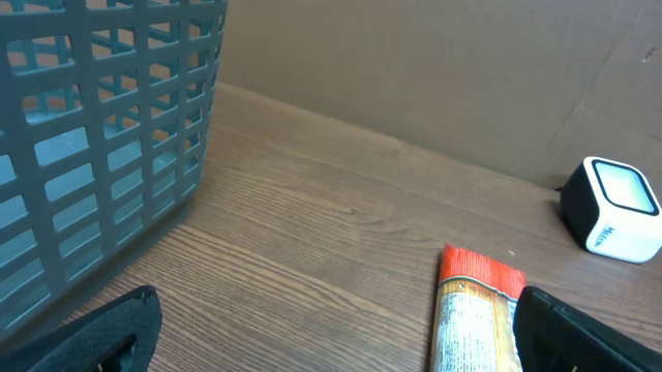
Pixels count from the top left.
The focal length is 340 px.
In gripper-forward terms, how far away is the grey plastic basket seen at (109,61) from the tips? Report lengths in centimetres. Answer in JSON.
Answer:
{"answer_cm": 11.0}
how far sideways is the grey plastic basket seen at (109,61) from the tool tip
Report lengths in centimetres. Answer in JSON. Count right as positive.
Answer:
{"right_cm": -11.3}
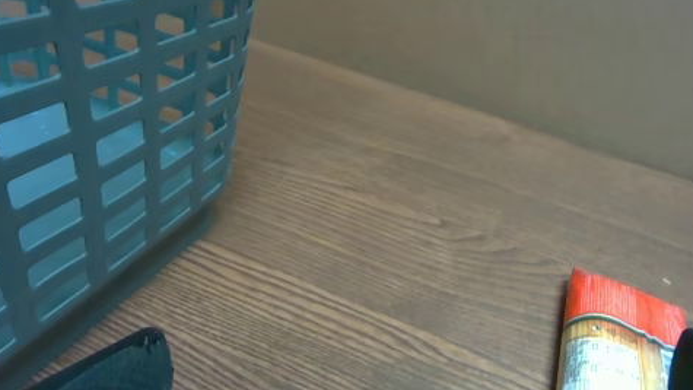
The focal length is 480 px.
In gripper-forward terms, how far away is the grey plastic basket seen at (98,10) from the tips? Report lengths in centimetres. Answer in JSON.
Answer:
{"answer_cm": 11.0}
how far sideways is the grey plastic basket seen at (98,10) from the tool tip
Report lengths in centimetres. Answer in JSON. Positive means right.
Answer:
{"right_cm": -11.3}
